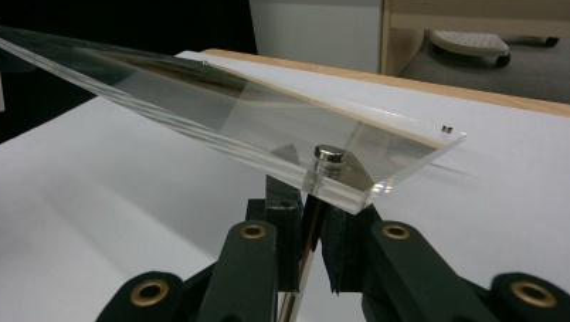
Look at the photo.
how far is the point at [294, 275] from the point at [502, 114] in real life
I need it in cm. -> ~35.2 cm
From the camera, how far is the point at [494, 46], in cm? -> ~153.5 cm
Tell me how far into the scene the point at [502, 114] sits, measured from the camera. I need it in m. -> ~0.333 m
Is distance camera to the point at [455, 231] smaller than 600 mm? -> Yes
